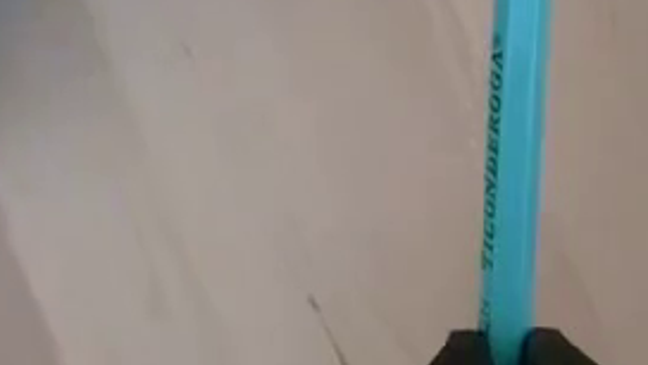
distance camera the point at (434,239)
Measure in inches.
I'd estimate 7.9 in.
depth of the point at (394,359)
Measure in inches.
That's 7.9 in.
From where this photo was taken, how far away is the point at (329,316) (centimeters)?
It's 20.6 cm away.
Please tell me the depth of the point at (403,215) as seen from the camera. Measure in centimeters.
About 20.3 cm.
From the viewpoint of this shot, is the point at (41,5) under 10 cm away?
no
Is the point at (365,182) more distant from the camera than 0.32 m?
no
